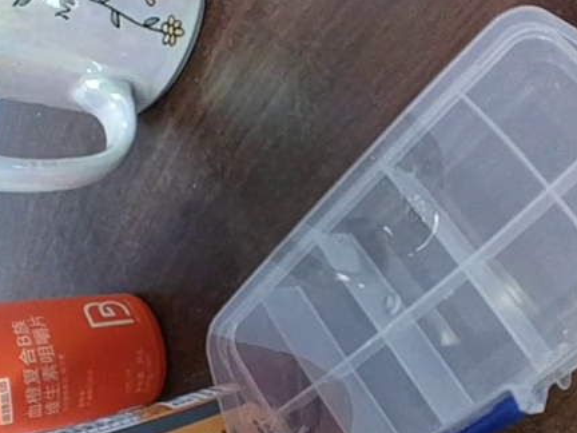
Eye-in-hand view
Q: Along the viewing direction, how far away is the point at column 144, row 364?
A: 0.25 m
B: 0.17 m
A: B
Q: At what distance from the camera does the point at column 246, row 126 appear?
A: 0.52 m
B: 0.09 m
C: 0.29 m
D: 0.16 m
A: D
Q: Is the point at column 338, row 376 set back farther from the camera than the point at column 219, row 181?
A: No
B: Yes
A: A
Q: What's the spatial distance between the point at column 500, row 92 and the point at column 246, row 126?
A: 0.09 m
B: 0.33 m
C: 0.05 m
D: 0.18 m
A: A
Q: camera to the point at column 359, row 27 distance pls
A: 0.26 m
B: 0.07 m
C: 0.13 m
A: C
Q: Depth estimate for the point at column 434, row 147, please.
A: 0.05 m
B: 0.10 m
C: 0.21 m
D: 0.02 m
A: B
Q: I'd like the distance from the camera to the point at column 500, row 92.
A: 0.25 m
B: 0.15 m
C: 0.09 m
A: C
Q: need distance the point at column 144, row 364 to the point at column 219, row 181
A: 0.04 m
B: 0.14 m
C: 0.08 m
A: C
